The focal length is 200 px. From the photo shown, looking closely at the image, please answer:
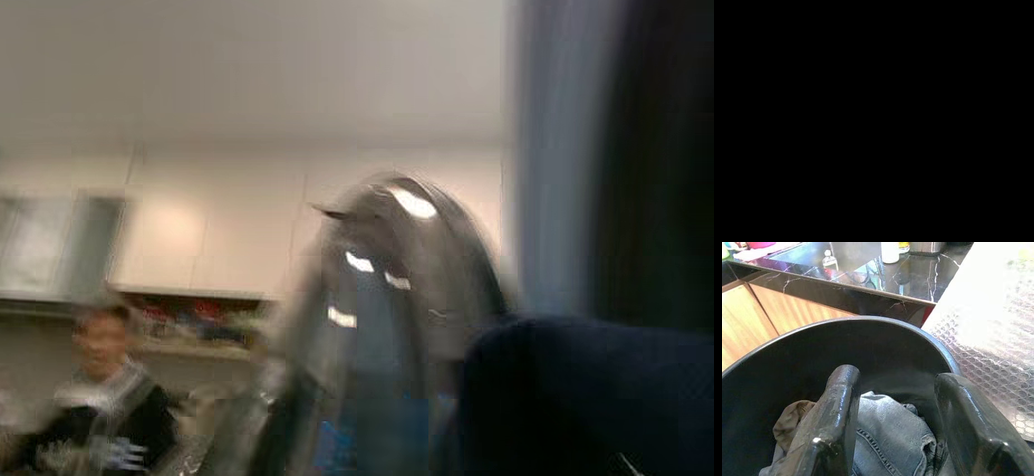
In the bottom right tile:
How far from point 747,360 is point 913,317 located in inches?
13.81

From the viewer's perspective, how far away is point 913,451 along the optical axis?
0.921 feet

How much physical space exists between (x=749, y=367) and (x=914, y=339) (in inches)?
9.34

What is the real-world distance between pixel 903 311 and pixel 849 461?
0.453 metres

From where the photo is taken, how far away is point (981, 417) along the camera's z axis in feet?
0.206

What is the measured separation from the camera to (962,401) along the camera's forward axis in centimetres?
7.1

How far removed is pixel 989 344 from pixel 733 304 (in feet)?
4.001

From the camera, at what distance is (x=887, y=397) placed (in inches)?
14.19

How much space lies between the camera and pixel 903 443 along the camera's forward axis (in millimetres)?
298

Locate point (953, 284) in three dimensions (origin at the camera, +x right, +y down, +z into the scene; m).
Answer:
(0.082, -0.089, 0.235)

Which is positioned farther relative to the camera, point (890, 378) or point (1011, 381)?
point (890, 378)

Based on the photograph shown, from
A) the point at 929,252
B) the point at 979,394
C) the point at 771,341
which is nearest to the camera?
the point at 979,394

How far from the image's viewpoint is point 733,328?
103.9cm

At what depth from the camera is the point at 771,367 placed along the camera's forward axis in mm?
308

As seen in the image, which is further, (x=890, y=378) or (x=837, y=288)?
(x=837, y=288)

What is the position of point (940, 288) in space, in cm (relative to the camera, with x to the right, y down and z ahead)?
(12.8, -15.9, 44.8)

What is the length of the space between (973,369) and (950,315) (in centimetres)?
7.4

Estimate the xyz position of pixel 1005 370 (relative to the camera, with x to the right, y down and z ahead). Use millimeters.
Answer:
(130, 12, 214)

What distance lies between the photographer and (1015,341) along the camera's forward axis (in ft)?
0.656

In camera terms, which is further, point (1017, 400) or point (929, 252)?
point (929, 252)

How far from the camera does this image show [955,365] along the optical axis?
17.4cm

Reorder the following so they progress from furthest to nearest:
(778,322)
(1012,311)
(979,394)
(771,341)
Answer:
(778,322)
(771,341)
(1012,311)
(979,394)

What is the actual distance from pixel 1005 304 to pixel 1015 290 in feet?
0.049
